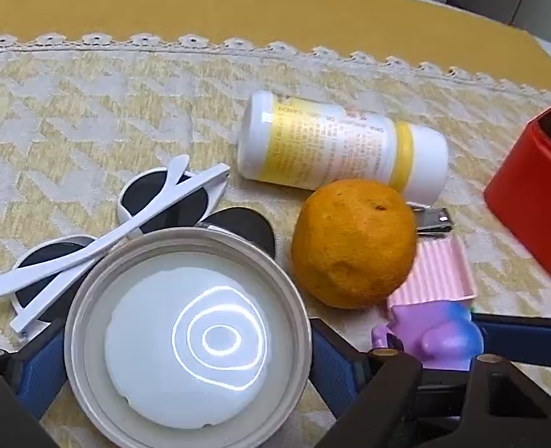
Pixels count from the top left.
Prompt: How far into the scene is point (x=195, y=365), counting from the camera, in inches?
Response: 5.2 inches from the camera.

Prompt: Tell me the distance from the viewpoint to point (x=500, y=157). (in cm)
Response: Approximately 33.3 centimeters.

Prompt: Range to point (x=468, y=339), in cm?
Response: Close to 14.1 centimeters.

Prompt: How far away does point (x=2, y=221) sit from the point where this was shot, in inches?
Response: Roughly 7.6 inches.

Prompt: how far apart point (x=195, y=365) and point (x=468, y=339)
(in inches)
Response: Around 3.4 inches, point to point.

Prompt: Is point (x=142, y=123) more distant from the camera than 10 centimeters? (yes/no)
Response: yes

